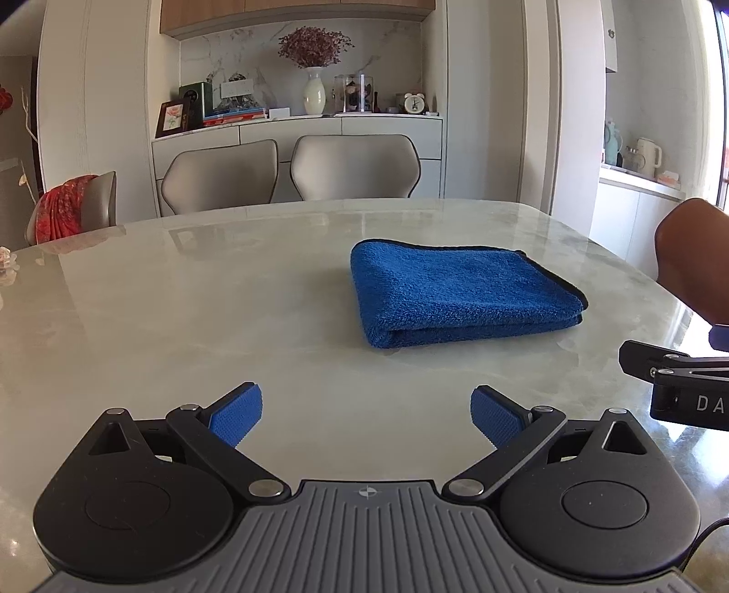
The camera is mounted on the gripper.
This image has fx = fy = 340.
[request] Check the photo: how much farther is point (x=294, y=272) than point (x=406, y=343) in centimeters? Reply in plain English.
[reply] My estimate is 11.2 centimetres.
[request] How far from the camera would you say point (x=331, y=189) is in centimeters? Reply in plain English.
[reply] 107.8 centimetres.
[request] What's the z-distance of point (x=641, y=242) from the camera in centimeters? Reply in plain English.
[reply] Maybe 130.0 centimetres.
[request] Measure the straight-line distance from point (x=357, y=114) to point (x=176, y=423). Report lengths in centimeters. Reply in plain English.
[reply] They're about 129.9 centimetres apart.
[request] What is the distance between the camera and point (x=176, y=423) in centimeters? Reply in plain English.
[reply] 8.0 centimetres.
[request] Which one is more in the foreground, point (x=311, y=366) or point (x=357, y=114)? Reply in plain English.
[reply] Point (x=311, y=366) is closer.
